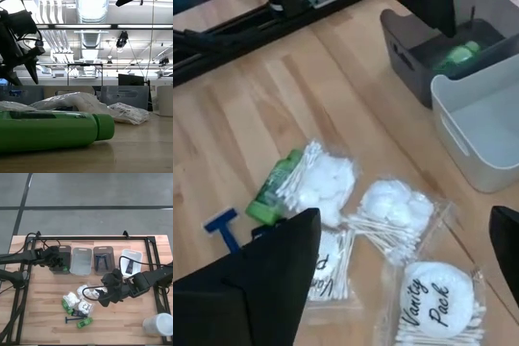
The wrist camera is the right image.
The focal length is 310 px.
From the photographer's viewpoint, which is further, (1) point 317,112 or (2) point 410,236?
(1) point 317,112

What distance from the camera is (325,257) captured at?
13.17 inches

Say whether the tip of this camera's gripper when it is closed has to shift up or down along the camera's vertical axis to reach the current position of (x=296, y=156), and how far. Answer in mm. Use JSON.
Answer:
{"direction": "up", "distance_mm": 39}

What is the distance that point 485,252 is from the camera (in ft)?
1.071

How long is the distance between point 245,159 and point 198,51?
20.4cm

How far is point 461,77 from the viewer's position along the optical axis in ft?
1.201

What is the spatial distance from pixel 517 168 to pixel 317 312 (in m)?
0.251

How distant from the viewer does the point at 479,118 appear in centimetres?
39.9

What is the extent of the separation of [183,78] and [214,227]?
27.9 cm

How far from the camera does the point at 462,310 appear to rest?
0.283 meters

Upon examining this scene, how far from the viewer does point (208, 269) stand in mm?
69

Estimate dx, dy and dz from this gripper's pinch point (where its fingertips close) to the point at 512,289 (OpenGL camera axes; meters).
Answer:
(0.031, -0.020, 0.011)

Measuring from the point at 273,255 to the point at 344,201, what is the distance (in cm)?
30.3

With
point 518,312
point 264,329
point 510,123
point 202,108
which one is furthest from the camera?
point 202,108

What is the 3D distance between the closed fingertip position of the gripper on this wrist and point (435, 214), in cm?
25.8

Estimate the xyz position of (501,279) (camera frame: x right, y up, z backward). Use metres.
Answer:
(0.163, -0.112, -0.311)

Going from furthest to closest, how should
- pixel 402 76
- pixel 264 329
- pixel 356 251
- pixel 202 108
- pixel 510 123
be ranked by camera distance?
pixel 202 108, pixel 402 76, pixel 510 123, pixel 356 251, pixel 264 329

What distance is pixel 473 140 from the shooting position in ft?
1.271

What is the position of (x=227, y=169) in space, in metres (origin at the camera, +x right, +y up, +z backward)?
(-0.159, 0.005, -0.445)

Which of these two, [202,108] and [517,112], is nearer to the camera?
[517,112]

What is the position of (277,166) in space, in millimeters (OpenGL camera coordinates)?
(-84, 8, -404)

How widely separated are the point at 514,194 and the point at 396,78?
237 mm

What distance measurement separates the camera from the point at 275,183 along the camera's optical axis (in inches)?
15.19

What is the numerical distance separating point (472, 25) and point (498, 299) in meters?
0.410

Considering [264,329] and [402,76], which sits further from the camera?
[402,76]

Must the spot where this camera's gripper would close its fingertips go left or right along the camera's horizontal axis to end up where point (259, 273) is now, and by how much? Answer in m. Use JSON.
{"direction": "left", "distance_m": 0.041}

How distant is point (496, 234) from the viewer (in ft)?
0.350
